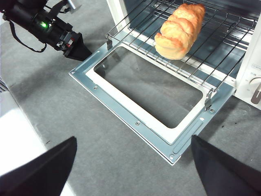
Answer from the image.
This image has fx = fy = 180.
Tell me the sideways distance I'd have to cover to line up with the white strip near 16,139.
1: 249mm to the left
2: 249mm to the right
1
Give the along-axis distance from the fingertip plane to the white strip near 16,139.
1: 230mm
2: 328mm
1
